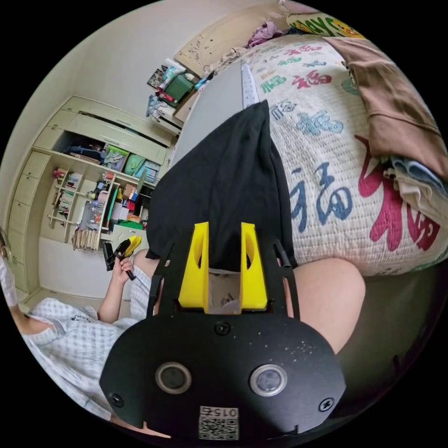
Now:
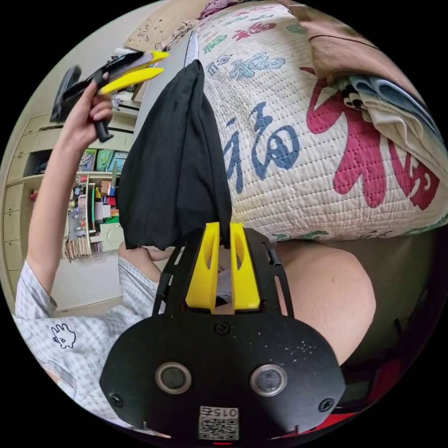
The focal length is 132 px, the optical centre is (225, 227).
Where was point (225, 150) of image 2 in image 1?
[291, 193]
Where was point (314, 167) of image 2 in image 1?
[360, 221]
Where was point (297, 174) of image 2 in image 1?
[348, 224]
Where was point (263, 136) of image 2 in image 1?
[327, 191]
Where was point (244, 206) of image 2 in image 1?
[302, 243]
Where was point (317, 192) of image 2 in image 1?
[358, 239]
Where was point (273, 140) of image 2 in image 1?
[334, 196]
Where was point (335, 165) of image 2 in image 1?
[373, 221]
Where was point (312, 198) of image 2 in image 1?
[354, 243]
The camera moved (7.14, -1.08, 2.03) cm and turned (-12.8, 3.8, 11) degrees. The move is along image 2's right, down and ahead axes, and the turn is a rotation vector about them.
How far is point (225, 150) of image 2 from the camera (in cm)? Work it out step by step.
Match in image 1: (291, 193)
Lens distortion: too large to triangulate
Depth by eye ≈ 14.5 cm
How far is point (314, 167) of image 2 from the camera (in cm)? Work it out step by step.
Match in image 1: (360, 221)
Lens distortion: too large to triangulate
Depth by eye ≈ 9.0 cm
